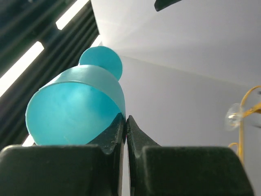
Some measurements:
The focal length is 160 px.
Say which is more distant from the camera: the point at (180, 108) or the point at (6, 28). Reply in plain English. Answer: Comparing the point at (6, 28) and the point at (180, 108), the more distant object is the point at (6, 28).
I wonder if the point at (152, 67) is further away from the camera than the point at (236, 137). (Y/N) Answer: Y
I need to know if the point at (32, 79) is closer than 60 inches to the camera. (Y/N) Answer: N
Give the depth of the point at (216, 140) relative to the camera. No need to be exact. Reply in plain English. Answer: The point at (216, 140) is at a depth of 30 inches.
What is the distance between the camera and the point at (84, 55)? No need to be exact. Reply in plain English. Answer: The camera sees the point at (84, 55) at a depth of 10 inches.
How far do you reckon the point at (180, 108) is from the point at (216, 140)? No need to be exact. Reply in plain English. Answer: The Euclidean distance from the point at (180, 108) to the point at (216, 140) measures 9 inches.
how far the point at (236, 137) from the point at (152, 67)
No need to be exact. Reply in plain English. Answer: Measured point to point, the point at (236, 137) and the point at (152, 67) are 23 inches apart.
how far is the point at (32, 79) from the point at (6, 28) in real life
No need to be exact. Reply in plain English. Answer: From the point at (6, 28) to the point at (32, 79) it is 25 inches.
